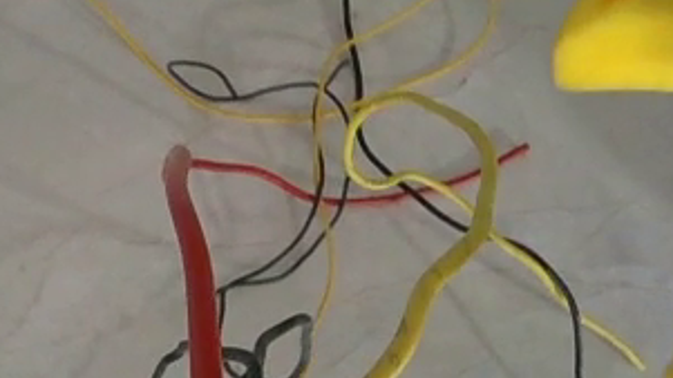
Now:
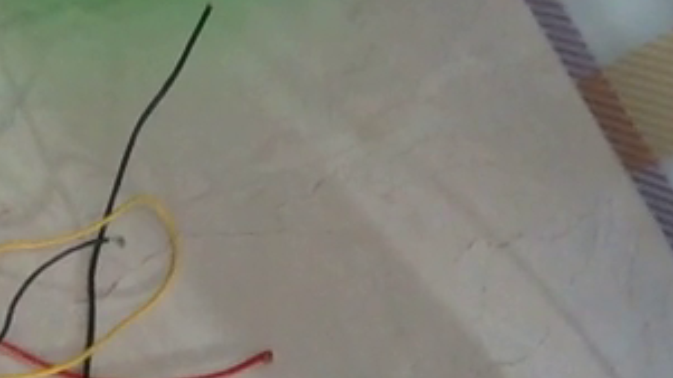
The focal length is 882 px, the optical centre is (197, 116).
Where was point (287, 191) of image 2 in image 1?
out of view
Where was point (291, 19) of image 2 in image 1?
out of view
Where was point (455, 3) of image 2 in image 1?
out of view
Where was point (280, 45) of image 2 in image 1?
out of view
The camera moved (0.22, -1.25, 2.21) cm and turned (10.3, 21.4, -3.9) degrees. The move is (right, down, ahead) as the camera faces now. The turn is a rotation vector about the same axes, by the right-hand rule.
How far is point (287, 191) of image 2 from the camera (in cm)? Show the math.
Match in image 1: out of view, so can't triangulate
Depth by eye: about 44.4 cm
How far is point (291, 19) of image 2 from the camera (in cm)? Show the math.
Match in image 1: out of view, so can't triangulate
Depth by eye: about 50.7 cm
